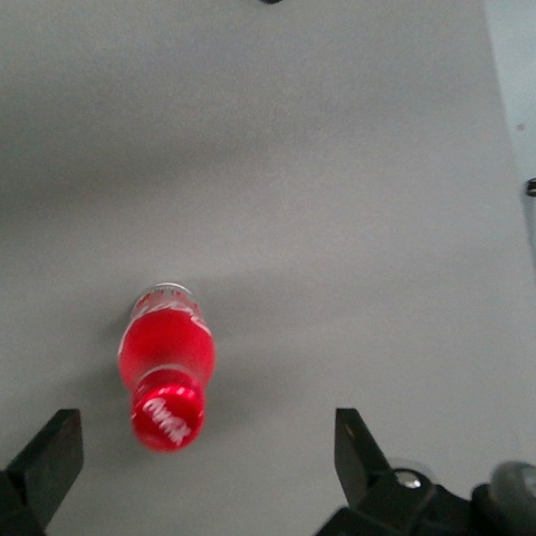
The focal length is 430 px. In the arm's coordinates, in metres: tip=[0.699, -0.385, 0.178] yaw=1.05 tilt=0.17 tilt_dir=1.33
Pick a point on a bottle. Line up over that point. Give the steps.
Bottle: pixel (166, 348)
Where the gripper would land: (201, 406)
Offset right in the image ≈ -0.012 m
Offset up in the image ≈ 0.011 m
Image right, in the arm's axes = (cos(yaw), sin(yaw)) = (cos(1.05), sin(1.05)) = (0.498, 0.867)
Image up, in the arm's axes = (-sin(yaw), cos(yaw)) = (-0.867, 0.498)
Move = offset right * image right + offset up * image up = -0.012 * (0.498, 0.867) + 0.011 * (-0.867, 0.498) = (-0.016, -0.005) m
Goal = tip + move = (0.699, -0.385) + (-0.016, -0.005) = (0.683, -0.390) m
Distance to move = sqrt((-0.016)^2 + (-0.005)^2) = 0.017 m
Lined up before moving (within 0.02 m)? 0.017 < 0.02, so yes
